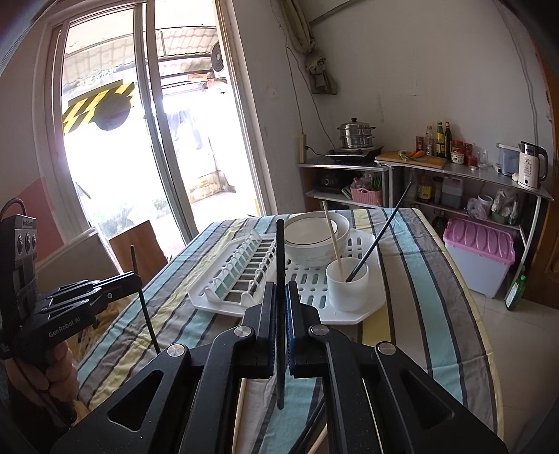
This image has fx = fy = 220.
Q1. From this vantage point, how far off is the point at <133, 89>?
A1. Around 34 inches

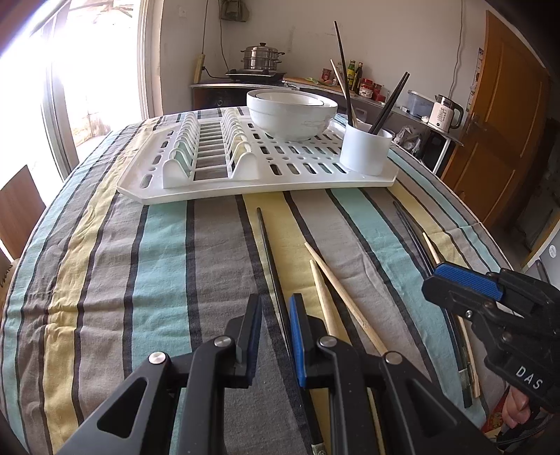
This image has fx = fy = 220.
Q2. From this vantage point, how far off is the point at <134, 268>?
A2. Around 6 inches

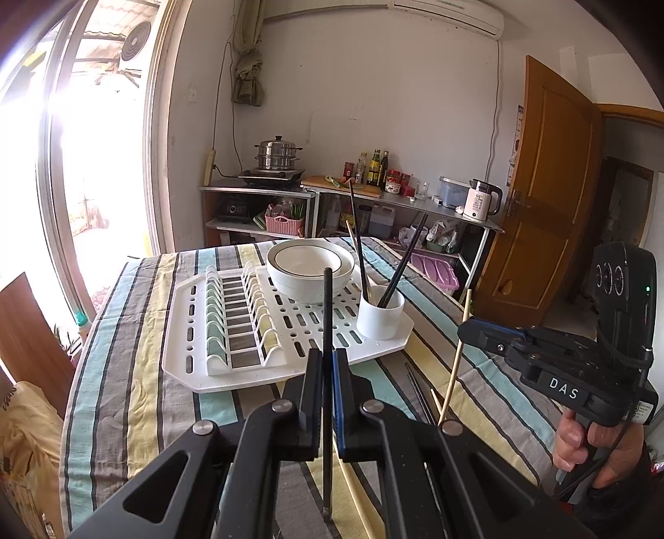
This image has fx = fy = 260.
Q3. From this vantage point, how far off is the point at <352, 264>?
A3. Around 18 inches

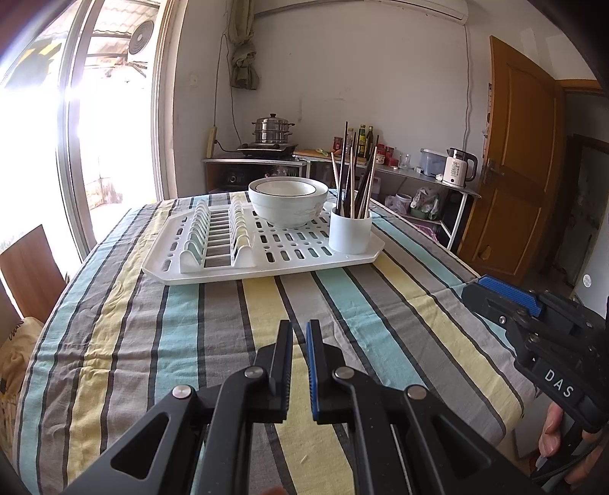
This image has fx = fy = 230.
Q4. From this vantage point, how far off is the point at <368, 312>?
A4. Around 11 inches

